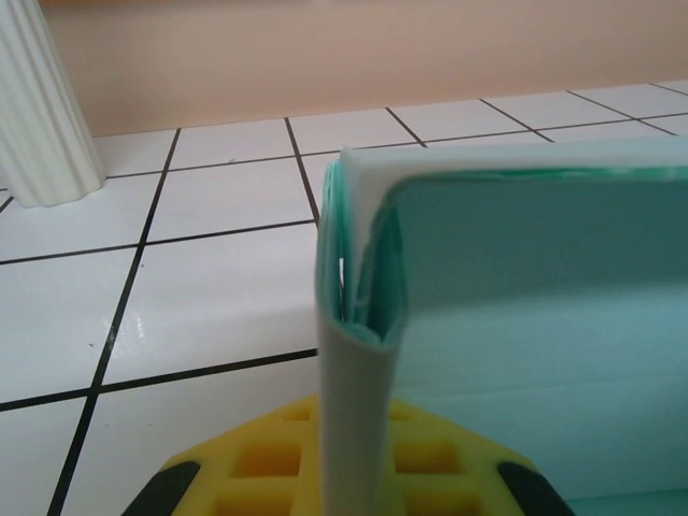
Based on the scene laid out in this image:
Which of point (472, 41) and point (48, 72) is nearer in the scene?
point (48, 72)

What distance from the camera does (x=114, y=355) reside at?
0.170 m

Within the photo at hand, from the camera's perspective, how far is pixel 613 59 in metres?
0.479

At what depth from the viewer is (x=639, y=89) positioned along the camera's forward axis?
0.444 meters

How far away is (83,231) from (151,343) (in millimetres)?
117

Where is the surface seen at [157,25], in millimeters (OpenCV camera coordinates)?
(-166, -212, 379)

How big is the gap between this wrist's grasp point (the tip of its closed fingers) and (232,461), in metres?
0.035

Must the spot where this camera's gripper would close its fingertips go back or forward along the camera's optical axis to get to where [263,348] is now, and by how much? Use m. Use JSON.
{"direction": "forward", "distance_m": 0.077}

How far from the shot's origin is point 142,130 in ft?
1.381

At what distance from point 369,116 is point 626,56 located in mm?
323

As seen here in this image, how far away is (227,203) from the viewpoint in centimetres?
27.1

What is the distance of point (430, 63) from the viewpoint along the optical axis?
443 mm

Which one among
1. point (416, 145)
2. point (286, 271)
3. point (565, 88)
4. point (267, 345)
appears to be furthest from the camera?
point (565, 88)

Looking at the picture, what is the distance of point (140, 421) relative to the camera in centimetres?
14.5

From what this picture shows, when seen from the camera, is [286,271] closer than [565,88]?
Yes

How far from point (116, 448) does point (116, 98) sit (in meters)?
0.372

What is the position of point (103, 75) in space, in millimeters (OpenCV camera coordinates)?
(-222, -172, 392)

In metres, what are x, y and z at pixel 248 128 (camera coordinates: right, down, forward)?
(-0.085, -0.120, 0.387)

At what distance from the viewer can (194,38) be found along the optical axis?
39.0 cm

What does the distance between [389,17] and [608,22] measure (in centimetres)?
24.7

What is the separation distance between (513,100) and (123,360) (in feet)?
1.381

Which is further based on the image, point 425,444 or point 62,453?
point 62,453

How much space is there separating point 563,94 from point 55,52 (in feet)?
1.469

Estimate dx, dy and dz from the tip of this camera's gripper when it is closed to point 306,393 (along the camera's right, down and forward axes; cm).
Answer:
(-1.4, 1.4, 5.8)

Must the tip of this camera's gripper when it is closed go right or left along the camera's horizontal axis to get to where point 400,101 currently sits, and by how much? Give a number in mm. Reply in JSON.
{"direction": "right", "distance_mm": 61}

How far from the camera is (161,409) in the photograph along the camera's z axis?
0.489 feet

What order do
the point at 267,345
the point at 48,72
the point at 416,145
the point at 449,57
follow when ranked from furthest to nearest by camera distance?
the point at 449,57 > the point at 416,145 > the point at 48,72 > the point at 267,345
